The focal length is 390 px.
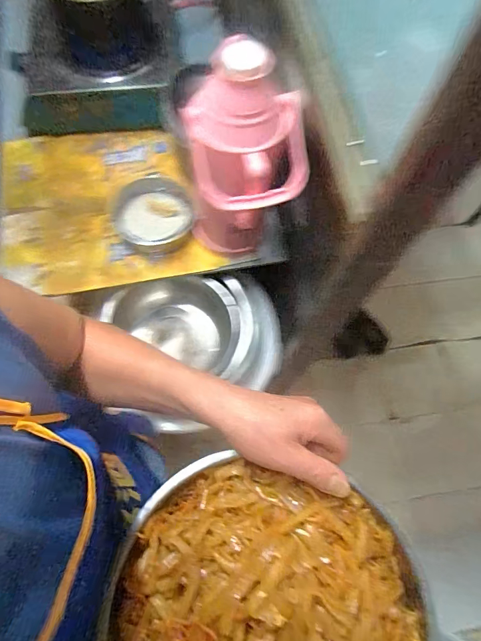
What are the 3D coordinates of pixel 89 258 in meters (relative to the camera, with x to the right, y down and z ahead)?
(-0.312, -0.128, 0.791)

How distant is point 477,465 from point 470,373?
1.229ft

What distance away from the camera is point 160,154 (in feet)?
2.927

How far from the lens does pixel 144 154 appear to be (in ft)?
2.913

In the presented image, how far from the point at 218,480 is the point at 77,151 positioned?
82.8cm

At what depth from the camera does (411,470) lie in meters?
1.504

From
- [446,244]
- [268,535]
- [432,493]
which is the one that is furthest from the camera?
[446,244]

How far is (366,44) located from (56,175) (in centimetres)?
72.6

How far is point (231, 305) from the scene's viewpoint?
0.813 meters

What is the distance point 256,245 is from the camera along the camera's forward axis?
0.799 m

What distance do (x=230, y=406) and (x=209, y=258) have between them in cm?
50.5

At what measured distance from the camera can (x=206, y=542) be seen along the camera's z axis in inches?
12.11

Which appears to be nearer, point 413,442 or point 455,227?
point 413,442

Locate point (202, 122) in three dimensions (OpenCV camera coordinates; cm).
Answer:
(-5.3, -28.0, 55.1)

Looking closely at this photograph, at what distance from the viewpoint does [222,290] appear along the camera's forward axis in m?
0.833

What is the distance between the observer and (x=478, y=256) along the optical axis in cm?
180.1

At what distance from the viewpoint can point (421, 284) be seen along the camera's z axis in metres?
1.735

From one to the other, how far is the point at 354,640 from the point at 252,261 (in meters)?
0.649

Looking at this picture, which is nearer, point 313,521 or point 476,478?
point 313,521

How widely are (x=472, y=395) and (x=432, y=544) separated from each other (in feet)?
2.042

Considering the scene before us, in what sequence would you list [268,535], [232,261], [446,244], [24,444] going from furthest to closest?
[446,244]
[232,261]
[268,535]
[24,444]

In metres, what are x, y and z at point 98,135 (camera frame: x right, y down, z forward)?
(-0.331, -0.433, 0.902)

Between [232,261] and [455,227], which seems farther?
[455,227]
